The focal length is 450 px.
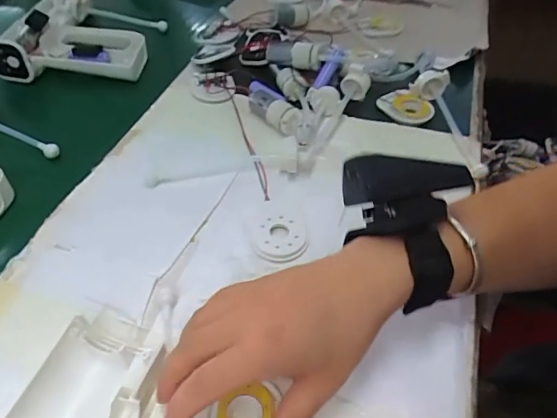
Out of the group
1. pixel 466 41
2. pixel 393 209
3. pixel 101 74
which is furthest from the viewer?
pixel 466 41

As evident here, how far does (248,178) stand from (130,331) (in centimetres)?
17.2

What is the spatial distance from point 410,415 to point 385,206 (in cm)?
13.1

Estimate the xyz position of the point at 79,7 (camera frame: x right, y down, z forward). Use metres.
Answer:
(-0.280, -0.283, 0.629)

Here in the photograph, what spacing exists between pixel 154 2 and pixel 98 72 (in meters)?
0.331

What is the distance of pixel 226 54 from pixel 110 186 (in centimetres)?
23.4

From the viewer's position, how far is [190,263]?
34.4cm

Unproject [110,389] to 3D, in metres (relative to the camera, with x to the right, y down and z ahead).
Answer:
(-0.104, 0.112, 0.277)

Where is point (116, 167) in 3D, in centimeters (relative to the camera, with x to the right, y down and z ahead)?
(-14.9, -3.8, 41.0)

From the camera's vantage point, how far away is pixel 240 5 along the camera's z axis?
69.3 centimetres

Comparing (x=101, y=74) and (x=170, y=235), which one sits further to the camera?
(x=101, y=74)

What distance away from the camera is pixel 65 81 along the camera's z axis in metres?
0.551

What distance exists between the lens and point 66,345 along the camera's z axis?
0.273 m

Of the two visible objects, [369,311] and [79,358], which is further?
[79,358]

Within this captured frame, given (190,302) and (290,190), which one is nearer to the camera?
(190,302)

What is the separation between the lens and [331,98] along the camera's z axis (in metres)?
0.463

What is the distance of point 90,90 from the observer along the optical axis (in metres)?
0.551

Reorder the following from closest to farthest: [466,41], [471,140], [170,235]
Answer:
[170,235]
[471,140]
[466,41]

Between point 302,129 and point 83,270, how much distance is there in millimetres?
219

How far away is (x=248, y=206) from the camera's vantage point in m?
0.383

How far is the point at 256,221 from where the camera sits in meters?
0.365

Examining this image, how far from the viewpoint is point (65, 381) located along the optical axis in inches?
10.47

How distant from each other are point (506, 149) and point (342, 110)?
16.84 inches
